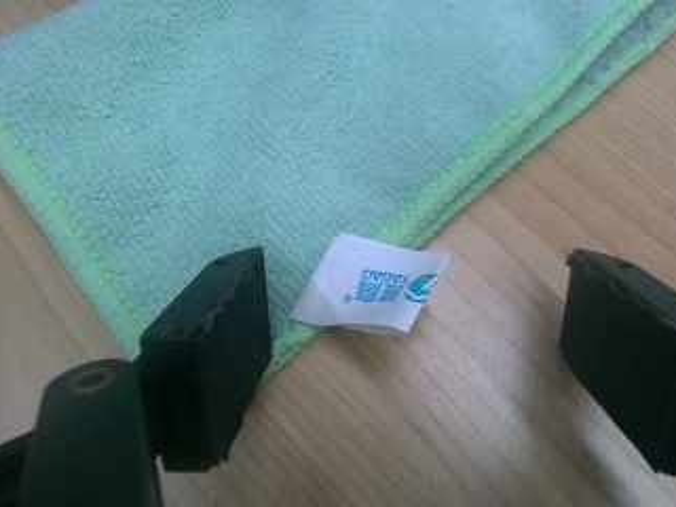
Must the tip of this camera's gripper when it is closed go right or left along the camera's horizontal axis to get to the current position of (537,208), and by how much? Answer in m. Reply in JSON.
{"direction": "right", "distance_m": 0.033}

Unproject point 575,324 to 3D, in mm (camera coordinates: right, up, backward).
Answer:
(44, -13, -82)

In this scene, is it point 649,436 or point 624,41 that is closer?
point 649,436

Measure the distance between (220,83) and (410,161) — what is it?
6.0cm

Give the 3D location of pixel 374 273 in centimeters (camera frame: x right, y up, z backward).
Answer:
(0.8, -0.4, -9.8)

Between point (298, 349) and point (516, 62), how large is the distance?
9.9cm

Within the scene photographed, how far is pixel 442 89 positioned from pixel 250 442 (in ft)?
0.335

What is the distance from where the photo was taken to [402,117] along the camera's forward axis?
12.4 cm

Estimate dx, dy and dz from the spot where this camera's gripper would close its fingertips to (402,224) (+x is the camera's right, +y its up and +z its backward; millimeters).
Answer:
(-3, 13, -2)

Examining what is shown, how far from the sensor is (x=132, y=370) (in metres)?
0.064

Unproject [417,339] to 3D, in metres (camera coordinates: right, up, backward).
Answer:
(0.018, -0.020, -0.105)

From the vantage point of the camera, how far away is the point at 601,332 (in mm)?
74

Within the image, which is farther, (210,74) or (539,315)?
(210,74)

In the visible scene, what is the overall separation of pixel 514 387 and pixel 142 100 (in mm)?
124

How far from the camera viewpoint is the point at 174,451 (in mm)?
67

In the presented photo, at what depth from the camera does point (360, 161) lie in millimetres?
120

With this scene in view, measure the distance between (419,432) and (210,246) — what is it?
6.4 centimetres

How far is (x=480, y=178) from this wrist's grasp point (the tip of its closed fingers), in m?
0.034

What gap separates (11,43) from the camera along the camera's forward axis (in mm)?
147

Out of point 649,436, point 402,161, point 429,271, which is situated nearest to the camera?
point 649,436

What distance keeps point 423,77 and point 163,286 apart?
0.089 metres

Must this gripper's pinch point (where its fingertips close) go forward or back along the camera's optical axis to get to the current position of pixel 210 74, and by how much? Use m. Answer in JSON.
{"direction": "forward", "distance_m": 0.024}

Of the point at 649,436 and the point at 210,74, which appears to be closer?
the point at 649,436

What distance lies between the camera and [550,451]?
0.303ft

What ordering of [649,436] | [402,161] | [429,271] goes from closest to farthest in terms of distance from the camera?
[649,436], [429,271], [402,161]

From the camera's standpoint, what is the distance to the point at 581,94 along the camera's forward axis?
0.127m

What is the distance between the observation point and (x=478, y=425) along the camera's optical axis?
0.096 metres
